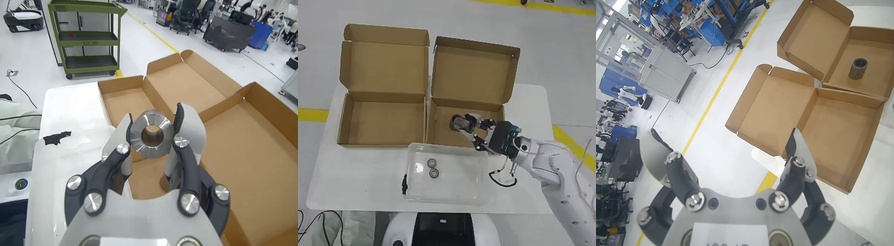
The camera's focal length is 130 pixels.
Tell me which of the spot at (269, 192) and the shiny metal cylinder near (151, 136) is more distant from the lens. Answer in JSON.
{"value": "spot at (269, 192)"}
Would you say the spot at (125, 48) or the spot at (172, 4) is farther from the camera? Answer in JSON.
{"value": "spot at (172, 4)"}
Depth estimate for the spot at (126, 23), please. Use feet. Answer in JSON.
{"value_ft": 10.2}
Report the point-to-point distance between the spot at (269, 192) and the shiny metal cylinder near (151, 136). Use feet. Answer in JSON.
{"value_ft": 1.1}
I need the actual distance from the spot at (125, 48) to the spot at (172, 4), not the on-screen one. Use feet. Answer in JSON.
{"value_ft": 7.0}
Figure out whether the spot at (199, 11) or the spot at (213, 106) is nearer the camera. Answer in JSON.
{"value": "spot at (213, 106)"}
